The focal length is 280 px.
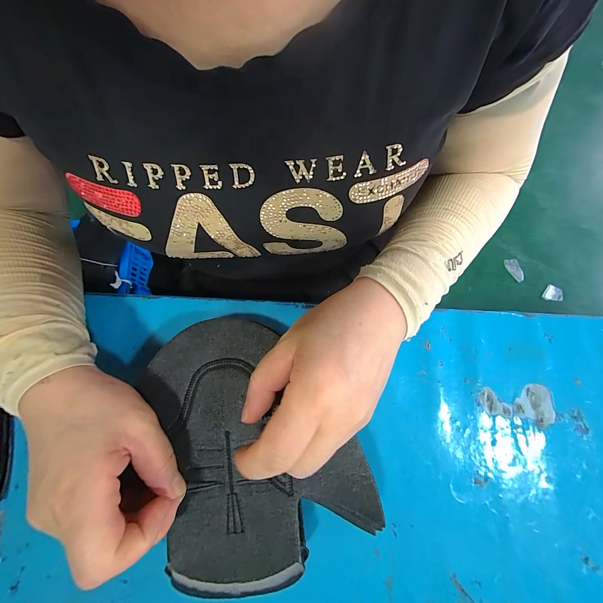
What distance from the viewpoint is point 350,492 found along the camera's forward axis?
197 mm

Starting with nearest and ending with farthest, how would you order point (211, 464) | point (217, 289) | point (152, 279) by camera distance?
point (211, 464) → point (217, 289) → point (152, 279)

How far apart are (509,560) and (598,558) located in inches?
2.62

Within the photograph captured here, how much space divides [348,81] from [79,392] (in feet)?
0.751

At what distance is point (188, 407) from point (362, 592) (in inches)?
7.86

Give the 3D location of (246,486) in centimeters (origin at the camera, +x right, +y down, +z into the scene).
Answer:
(-4.0, 13.4, 20.3)

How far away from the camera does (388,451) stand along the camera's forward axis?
23.9cm

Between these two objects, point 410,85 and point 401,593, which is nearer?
point 410,85

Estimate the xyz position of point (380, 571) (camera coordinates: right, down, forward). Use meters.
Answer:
(0.063, 0.214, 0.223)

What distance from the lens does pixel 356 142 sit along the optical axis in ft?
0.512

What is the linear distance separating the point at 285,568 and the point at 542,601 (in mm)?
201

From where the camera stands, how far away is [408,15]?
0.121 meters

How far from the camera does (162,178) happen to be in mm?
166

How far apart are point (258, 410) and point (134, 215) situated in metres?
0.146

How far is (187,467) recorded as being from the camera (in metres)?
0.207

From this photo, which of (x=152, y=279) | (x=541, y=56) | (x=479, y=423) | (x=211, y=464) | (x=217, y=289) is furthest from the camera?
(x=152, y=279)

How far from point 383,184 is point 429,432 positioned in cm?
21.0

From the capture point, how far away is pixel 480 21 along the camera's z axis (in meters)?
0.127

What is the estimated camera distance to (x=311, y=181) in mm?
171

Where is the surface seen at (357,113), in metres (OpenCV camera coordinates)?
(0.029, -0.099, 0.146)

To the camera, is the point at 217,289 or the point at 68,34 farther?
the point at 217,289

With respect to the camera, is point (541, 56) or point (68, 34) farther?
point (541, 56)

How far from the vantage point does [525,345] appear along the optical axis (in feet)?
0.847
